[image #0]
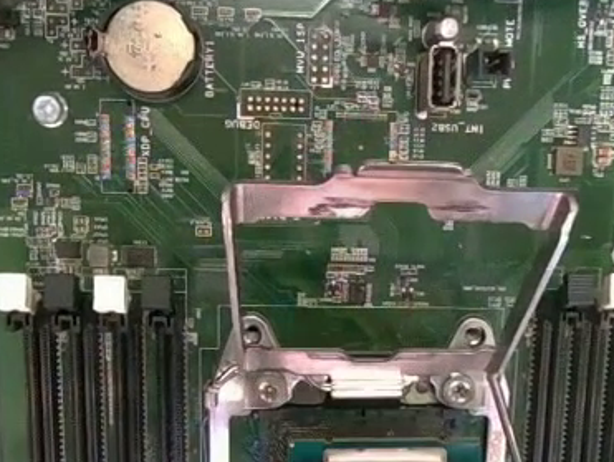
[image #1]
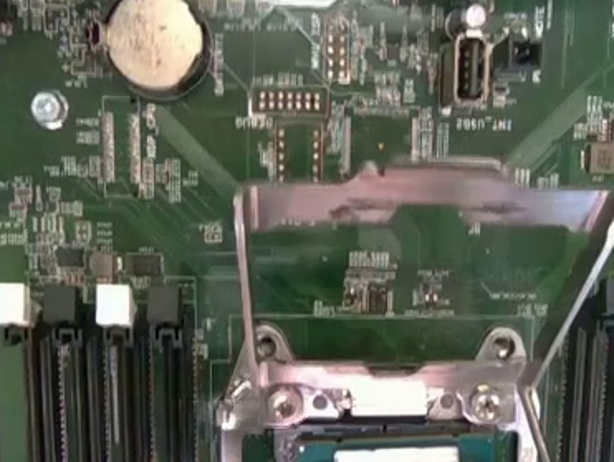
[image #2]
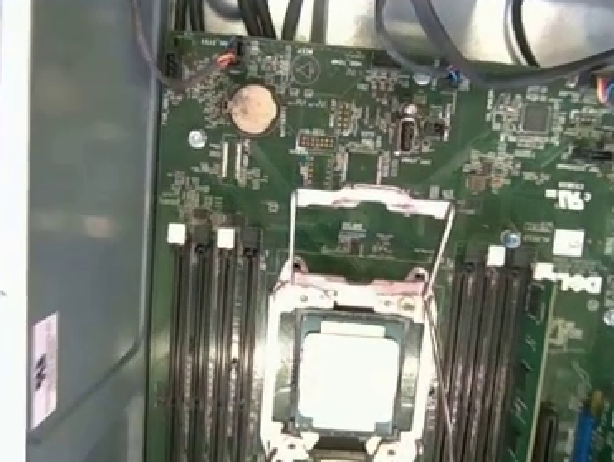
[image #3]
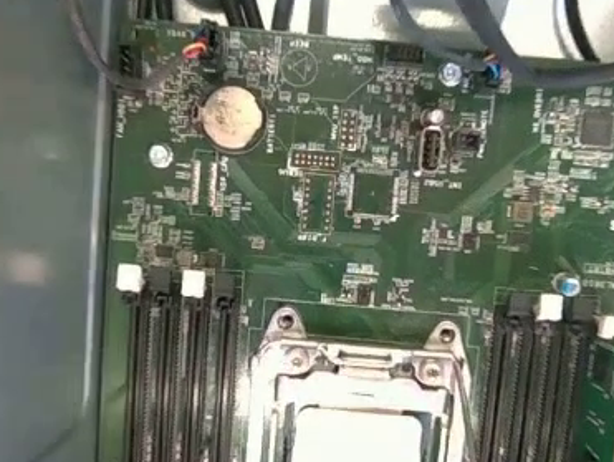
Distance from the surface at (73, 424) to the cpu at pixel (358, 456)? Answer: 0.096 m
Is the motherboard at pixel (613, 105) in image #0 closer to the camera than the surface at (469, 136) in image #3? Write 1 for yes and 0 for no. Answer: 1
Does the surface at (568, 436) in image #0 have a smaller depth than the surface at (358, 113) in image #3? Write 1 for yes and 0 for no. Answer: 1
